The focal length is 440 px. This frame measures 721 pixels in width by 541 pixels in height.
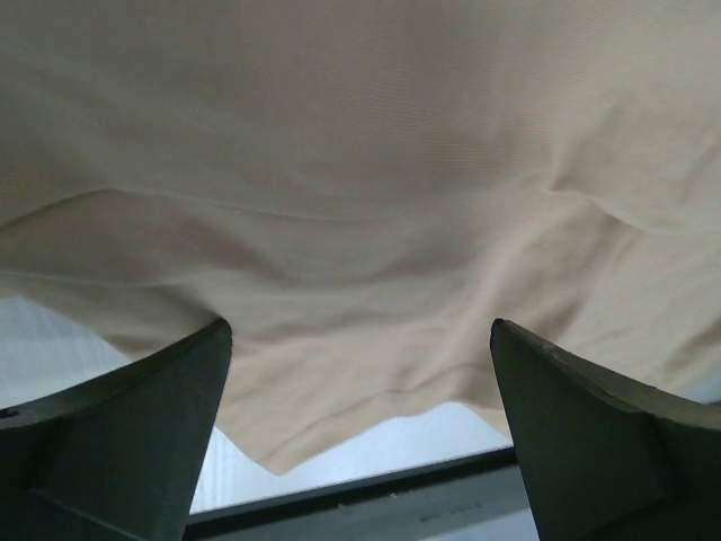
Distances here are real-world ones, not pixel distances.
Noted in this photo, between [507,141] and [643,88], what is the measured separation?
0.160ft

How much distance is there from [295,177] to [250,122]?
0.061ft

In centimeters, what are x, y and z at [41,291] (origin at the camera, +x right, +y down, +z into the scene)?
(-8.5, 0.4, 11.9)

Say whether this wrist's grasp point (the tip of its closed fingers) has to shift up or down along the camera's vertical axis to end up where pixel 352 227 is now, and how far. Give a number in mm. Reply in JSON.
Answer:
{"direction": "up", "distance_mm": 33}

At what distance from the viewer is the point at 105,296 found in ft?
0.415

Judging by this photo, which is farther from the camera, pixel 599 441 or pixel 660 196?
pixel 660 196

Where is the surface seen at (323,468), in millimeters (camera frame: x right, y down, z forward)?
(-20, 111, 256)

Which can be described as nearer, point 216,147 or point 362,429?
point 216,147

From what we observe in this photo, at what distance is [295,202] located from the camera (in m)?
0.124

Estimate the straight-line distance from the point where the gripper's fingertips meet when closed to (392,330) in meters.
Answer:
0.034

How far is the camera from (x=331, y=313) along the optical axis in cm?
16.1

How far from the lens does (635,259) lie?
0.197 metres

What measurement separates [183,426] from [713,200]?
8.38 inches

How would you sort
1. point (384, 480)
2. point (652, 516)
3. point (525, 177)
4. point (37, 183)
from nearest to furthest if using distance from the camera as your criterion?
point (652, 516) → point (37, 183) → point (525, 177) → point (384, 480)

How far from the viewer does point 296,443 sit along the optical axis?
21.7 cm

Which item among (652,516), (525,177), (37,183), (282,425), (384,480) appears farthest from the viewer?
(384,480)

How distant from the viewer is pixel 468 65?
0.113m

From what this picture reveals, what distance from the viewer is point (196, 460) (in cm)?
12.1

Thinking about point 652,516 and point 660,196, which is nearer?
point 652,516

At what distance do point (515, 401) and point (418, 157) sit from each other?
7.4 centimetres

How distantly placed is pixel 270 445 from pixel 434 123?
16.4cm

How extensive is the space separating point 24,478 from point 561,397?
9.6 centimetres

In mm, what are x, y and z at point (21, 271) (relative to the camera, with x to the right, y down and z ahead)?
(-85, -2, 112)

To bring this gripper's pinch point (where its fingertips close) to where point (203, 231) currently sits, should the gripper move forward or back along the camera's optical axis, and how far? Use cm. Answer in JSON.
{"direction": "back", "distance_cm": 2.6}

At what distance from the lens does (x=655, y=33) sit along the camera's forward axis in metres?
0.123

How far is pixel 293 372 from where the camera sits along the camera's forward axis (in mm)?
180

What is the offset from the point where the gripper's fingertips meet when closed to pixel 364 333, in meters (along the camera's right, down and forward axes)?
(0.004, 0.005, 0.025)
